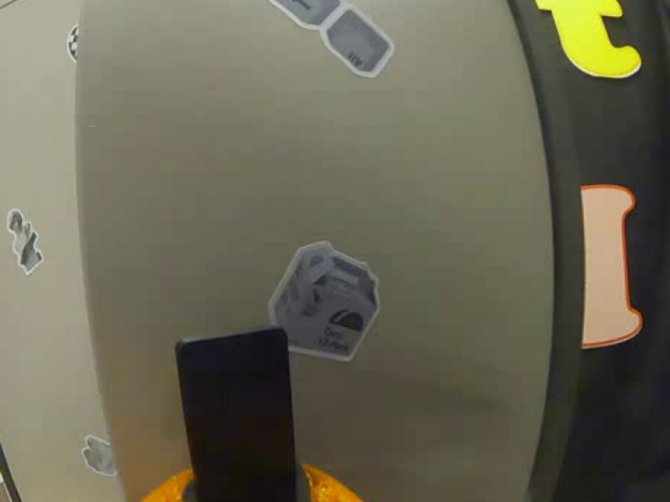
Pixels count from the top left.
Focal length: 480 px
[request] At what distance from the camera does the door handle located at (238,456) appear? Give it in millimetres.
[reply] Close to 109mm.
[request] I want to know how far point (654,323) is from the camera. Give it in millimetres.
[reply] I'd say 724mm.
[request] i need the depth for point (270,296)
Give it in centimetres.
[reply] The depth is 14.8cm.
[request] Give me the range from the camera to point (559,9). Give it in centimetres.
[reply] Close to 76.3cm.
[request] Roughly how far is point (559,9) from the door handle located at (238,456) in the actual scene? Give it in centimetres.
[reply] Around 103.1cm.
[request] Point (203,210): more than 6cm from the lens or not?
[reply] Yes
